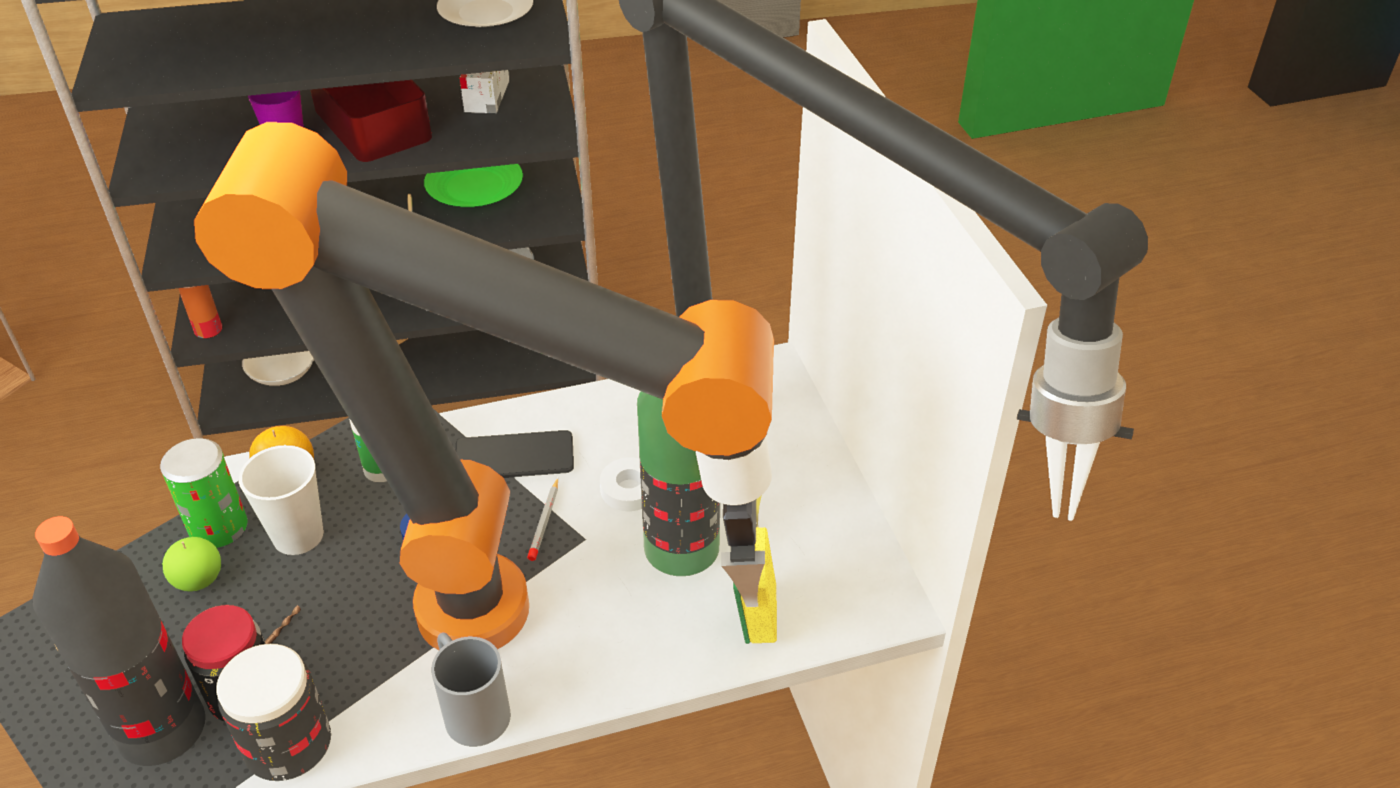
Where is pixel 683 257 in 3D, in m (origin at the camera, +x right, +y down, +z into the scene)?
(-0.018, -0.150, 1.401)

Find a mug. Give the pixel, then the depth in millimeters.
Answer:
(469, 673), 1310 millimeters

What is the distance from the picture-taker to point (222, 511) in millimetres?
1440

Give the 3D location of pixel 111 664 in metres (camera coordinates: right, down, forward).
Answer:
(-0.534, 0.245, 1.157)

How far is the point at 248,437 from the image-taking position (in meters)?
2.588

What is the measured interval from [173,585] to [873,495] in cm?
80.4

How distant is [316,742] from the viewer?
1.252m

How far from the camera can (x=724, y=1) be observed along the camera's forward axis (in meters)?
3.641

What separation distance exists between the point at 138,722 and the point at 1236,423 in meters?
2.164

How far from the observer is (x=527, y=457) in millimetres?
1566

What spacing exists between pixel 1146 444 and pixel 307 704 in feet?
6.133

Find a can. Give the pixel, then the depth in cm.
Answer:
[204,491], 140.7 cm

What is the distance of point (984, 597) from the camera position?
2295 mm

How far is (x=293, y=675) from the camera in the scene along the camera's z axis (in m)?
1.209

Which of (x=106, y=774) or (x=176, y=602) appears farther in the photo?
(x=176, y=602)

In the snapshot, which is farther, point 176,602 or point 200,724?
point 176,602

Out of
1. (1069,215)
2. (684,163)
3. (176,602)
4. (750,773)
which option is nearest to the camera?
(1069,215)

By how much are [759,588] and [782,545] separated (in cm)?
20.0

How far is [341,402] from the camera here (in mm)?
1154
